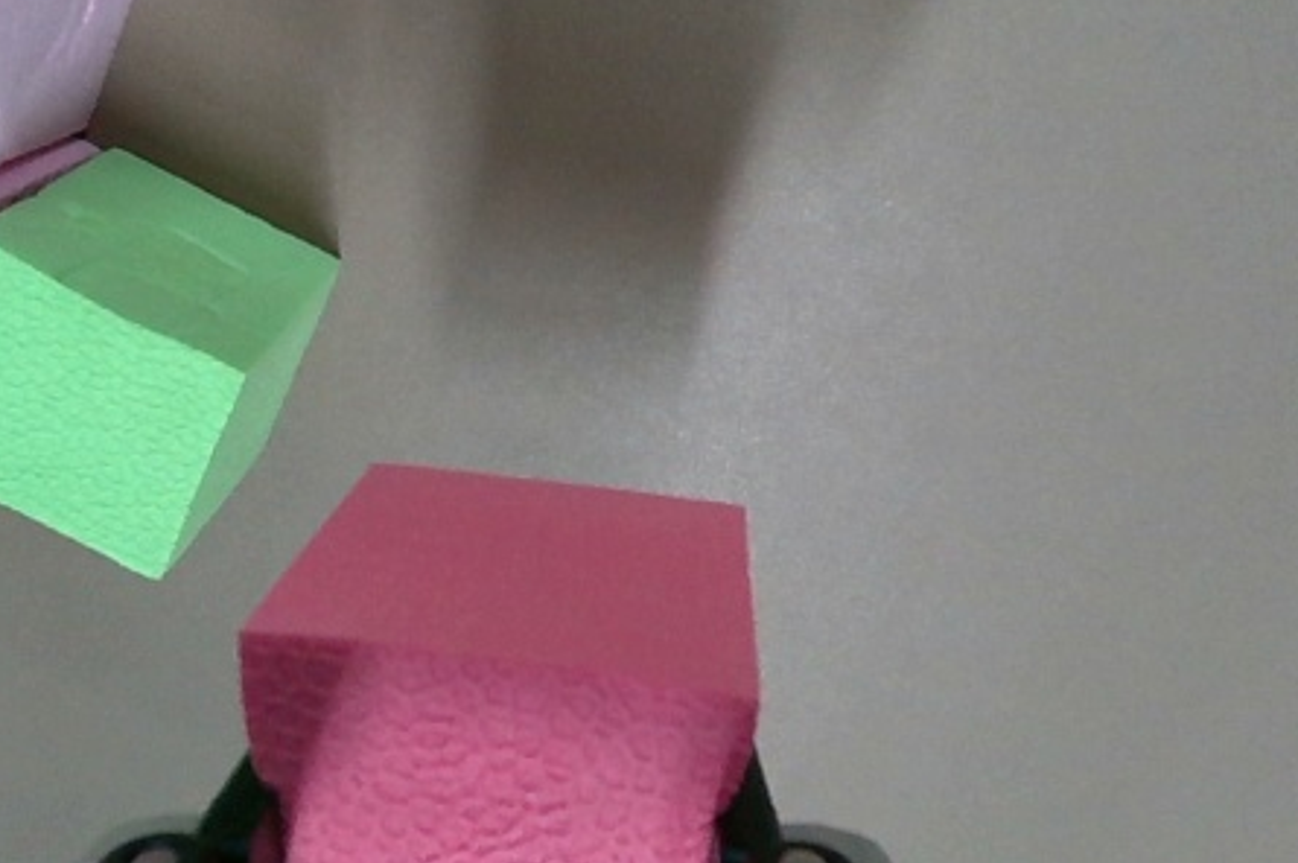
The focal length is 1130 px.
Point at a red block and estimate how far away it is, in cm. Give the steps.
Location: (500, 625)
Opposite edges: (258, 764), (745, 760)
Span in pixels = √((745 - 258)² + (764 - 760)²) = 487 px
True span ≈ 5.6 cm
Depth = focal length · true span / span in pixels = 1130 · 5.6 / 487 = 13.0 cm
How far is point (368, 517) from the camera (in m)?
0.158
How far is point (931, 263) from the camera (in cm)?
25.2
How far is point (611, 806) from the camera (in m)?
0.127
